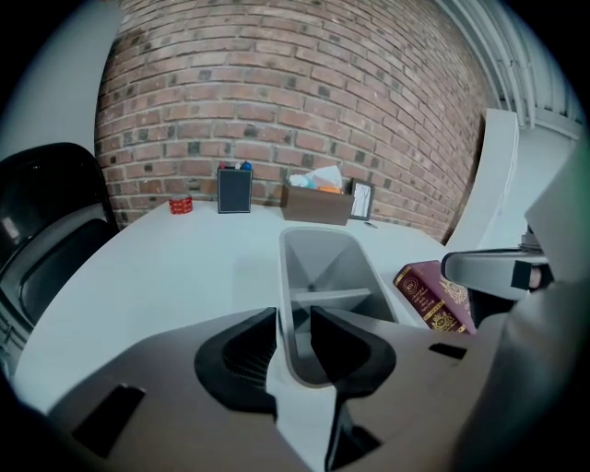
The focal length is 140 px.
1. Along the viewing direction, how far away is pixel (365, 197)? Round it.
20 inches
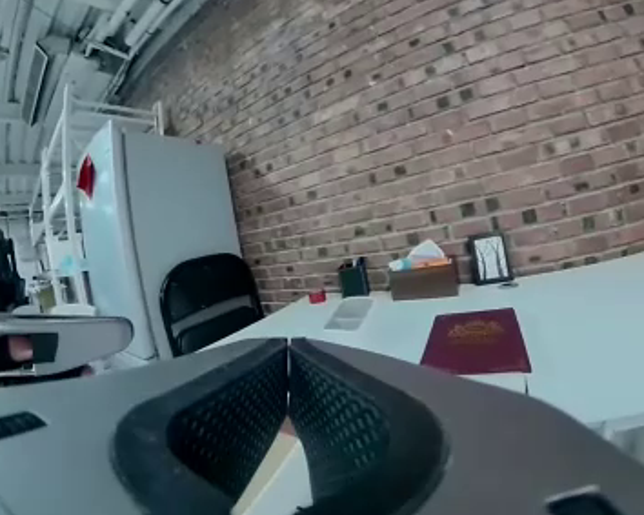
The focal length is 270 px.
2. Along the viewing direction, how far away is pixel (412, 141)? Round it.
33 inches
